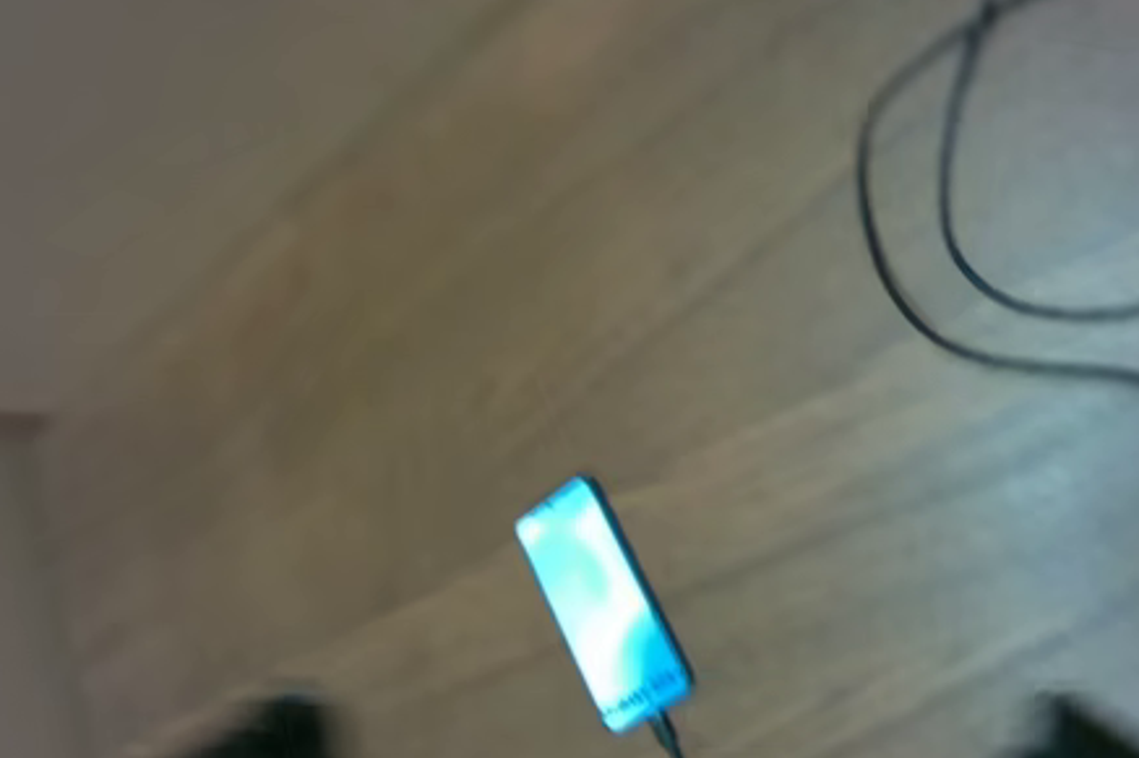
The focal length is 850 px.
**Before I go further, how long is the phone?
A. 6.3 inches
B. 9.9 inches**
A

